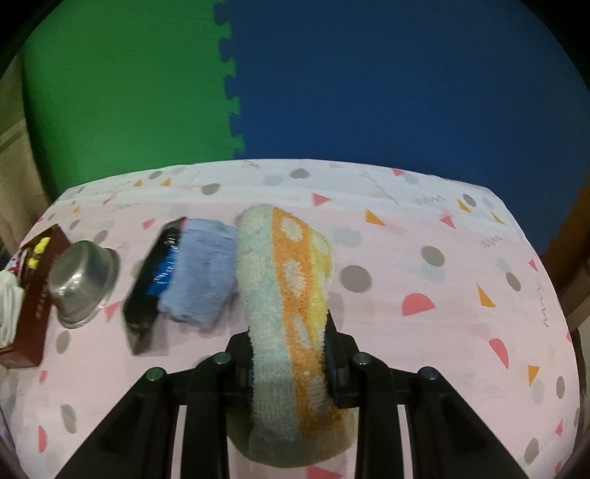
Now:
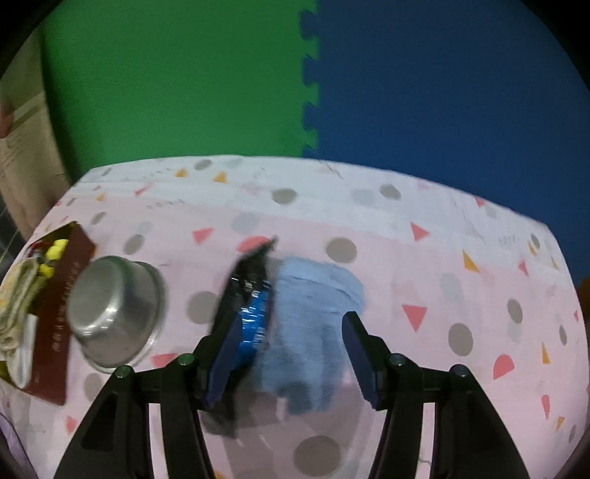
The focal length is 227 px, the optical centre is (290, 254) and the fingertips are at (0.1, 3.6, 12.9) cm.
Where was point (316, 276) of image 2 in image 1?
[207, 228]
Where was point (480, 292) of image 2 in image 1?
[384, 241]
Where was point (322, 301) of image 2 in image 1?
[211, 244]
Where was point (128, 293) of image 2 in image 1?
[91, 263]
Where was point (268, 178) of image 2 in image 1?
[202, 177]
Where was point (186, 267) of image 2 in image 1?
[134, 246]
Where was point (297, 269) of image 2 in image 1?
[194, 224]
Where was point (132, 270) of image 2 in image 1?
[97, 248]
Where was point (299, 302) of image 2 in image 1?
[192, 244]
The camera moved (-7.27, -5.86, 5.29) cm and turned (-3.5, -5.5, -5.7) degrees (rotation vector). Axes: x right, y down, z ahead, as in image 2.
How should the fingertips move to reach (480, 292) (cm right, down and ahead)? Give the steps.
In image 1: (384, 241)
Lens distortion: too large to triangulate
Depth by eye: about 17.6 cm
Right of the camera: about 20.2 cm
Down from the camera: about 4.1 cm
Offset = (right, down, depth) - fingertips = (20.2, 4.1, 17.6) - (0.1, 3.6, 12.9) = (20.1, 0.5, 4.7) cm
Is that point where the fingertips would close? no
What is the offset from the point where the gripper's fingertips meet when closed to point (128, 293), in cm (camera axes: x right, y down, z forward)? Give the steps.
In image 1: (91, 263)
Lens distortion: too large to triangulate
Depth by eye: about 15.3 cm
Right of the camera: about -13.6 cm
Down from the camera: about 3.3 cm
Offset = (right, down, depth) - fingertips = (-13.6, 3.3, 15.3) - (0.1, 3.6, 12.9) = (-13.7, -0.3, 2.4) cm
Is that point where the fingertips would close? no
